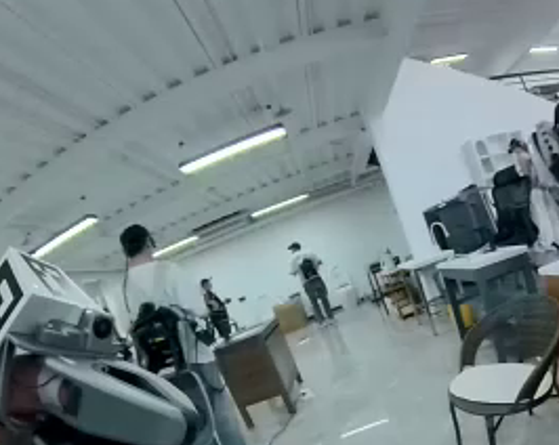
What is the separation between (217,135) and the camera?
3974mm

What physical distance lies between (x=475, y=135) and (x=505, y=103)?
1012mm

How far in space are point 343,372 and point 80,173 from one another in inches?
140.41

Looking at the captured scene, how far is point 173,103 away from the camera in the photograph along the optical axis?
2.93 metres

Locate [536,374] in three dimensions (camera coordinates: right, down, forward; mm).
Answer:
(807, 450, 709)

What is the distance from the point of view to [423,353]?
8.415 feet

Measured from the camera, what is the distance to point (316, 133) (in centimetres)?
467.4

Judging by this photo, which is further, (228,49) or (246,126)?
(246,126)

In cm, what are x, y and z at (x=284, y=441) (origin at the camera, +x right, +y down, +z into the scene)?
(-3.2, 156.9, 197.1)

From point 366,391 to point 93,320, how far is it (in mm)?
2571

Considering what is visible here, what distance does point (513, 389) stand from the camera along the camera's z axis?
0.85 metres

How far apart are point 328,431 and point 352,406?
33.5 cm

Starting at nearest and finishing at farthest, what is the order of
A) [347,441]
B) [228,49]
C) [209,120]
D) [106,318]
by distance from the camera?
[106,318] < [347,441] < [228,49] < [209,120]

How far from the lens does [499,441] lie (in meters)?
1.03

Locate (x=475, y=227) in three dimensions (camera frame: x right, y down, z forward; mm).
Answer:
(2151, -34, 3141)

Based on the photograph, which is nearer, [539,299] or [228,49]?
[539,299]

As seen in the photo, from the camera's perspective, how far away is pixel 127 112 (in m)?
2.96

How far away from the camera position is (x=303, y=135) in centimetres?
471.8

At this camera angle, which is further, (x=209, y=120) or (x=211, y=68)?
(x=209, y=120)

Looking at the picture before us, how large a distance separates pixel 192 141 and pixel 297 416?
125.69 inches

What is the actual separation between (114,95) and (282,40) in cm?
143.7

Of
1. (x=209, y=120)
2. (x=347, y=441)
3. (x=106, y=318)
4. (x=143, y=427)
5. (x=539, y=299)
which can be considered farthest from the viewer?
(x=209, y=120)

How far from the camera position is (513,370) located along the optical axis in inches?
38.23
